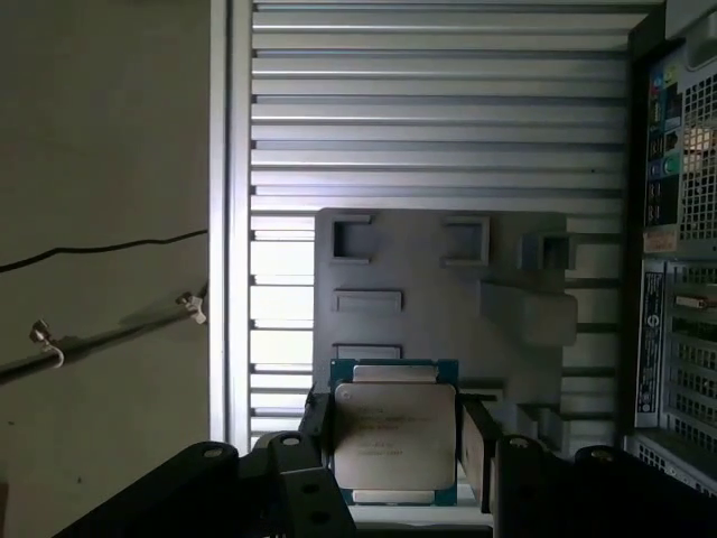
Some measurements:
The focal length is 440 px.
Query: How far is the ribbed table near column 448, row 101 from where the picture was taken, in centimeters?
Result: 38.4 centimeters, roughly.
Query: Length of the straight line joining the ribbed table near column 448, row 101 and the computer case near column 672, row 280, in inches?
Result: Roughly 9.4 inches.
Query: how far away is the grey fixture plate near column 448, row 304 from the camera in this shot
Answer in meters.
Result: The camera is 0.383 meters from the grey fixture plate near column 448, row 304.
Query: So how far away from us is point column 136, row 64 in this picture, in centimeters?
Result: I'd say 121.6 centimeters.
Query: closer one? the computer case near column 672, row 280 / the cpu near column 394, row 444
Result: Going with the cpu.
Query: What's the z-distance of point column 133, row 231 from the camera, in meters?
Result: 1.227 meters, roughly.
